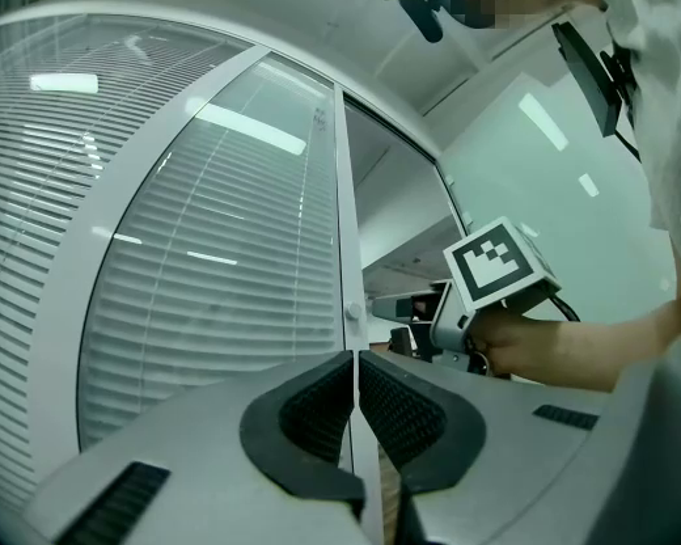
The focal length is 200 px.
> Find the distance between the surface at (358, 180) and the surface at (393, 239).
a: 0.8 m
b: 1.3 m
b
> Range to the surface at (401, 236)?
a: 3.7 m
b: 2.1 m
b
> In terms of depth, which comes first from the camera: the surface at (474, 106) or the surface at (369, 150)?
a: the surface at (474, 106)
b: the surface at (369, 150)
a
> Need depth of the surface at (358, 180) from the camera.
a: 5.7 m
b: 2.9 m
b
